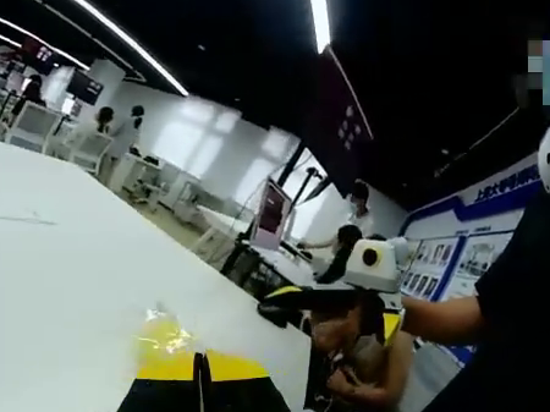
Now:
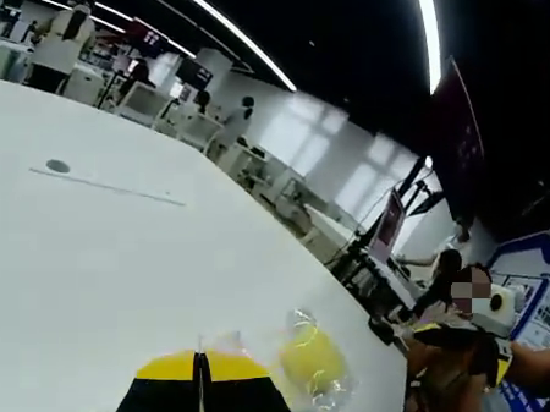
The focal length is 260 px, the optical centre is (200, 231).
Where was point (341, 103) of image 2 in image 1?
[233, 103]
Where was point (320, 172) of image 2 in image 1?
[216, 172]
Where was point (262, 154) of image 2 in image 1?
[155, 162]
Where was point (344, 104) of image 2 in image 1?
[235, 103]
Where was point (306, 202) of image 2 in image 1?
[200, 203]
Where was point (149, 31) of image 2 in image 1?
[42, 46]
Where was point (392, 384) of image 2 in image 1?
[293, 362]
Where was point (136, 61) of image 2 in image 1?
[29, 79]
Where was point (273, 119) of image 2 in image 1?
[165, 125]
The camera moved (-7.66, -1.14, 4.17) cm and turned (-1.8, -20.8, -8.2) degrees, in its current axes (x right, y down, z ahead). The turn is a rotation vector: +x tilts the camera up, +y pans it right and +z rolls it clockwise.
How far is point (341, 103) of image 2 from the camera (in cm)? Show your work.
Match in image 1: (233, 103)
Lens distortion: too large to triangulate
Depth ≈ 420.0 cm
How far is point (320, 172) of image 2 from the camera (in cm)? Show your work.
Match in image 1: (216, 172)
Lens distortion: too large to triangulate
Depth ≈ 443.5 cm
